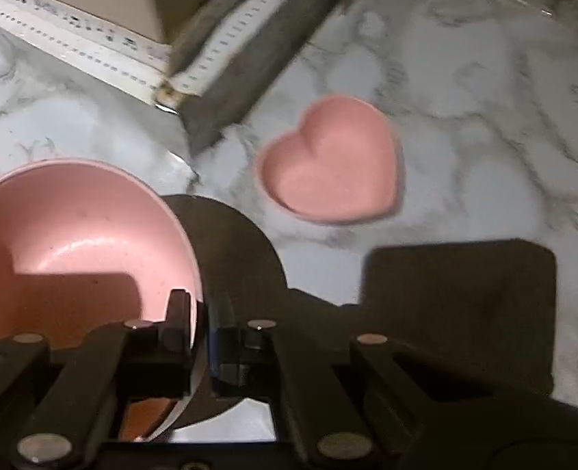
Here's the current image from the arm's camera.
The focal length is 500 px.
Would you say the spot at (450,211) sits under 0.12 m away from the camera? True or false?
false
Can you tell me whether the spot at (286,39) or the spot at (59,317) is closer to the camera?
The spot at (59,317) is nearer the lens.
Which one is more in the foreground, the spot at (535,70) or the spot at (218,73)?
Should be the spot at (218,73).
